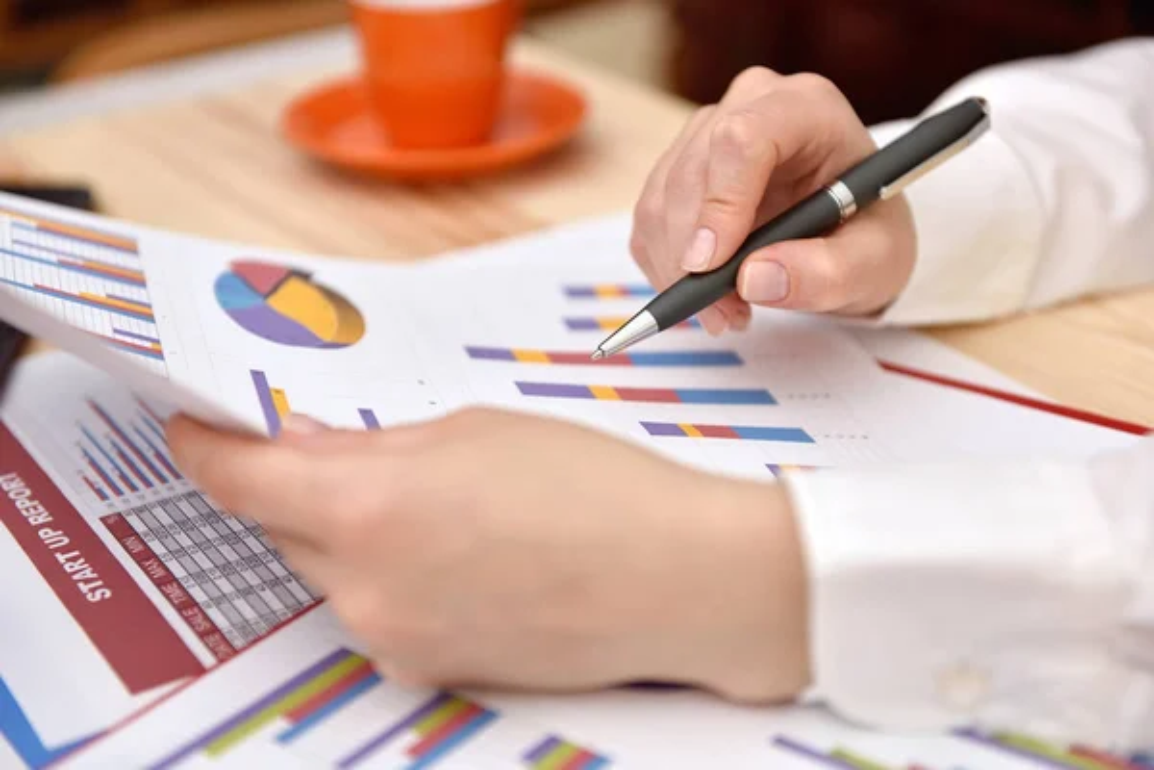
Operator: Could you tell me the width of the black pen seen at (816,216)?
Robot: 1.1 centimeters
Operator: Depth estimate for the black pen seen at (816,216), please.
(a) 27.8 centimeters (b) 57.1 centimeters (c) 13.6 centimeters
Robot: b
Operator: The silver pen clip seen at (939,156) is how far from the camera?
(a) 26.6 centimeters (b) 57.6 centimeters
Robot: b
